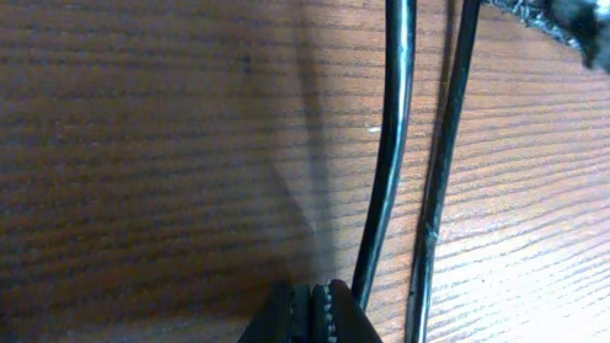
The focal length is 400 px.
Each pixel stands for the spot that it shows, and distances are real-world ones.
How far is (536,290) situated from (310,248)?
0.105 metres

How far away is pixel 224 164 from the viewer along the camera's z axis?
0.287 feet

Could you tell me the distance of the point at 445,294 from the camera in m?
0.128

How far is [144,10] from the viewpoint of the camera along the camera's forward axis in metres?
0.076

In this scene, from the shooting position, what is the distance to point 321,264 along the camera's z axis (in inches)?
4.05

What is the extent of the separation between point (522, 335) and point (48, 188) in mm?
162

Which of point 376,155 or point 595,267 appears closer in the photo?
point 376,155

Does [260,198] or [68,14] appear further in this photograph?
[260,198]

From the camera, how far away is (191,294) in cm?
8.7

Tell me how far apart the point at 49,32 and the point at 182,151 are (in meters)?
0.031

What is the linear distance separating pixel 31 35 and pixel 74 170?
0.080 ft

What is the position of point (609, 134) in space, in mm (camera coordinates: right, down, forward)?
(130, -16, 167)

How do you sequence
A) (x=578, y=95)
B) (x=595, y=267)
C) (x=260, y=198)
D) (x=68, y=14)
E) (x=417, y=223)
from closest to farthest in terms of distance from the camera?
(x=68, y=14)
(x=260, y=198)
(x=417, y=223)
(x=578, y=95)
(x=595, y=267)

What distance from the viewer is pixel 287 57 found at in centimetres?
9.2

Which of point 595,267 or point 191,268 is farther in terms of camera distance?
point 595,267

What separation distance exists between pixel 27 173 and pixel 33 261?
0.016m

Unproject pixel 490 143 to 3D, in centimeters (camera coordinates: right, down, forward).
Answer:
(6.1, -0.9, 13.0)

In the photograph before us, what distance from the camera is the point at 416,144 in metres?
0.114

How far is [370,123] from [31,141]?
75 mm

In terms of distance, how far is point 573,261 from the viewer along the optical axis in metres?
0.164

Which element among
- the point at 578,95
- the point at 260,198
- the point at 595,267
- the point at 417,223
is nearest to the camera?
the point at 260,198

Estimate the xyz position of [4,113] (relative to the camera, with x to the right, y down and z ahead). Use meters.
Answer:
(-0.051, -0.010, 0.068)

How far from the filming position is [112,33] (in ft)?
0.244
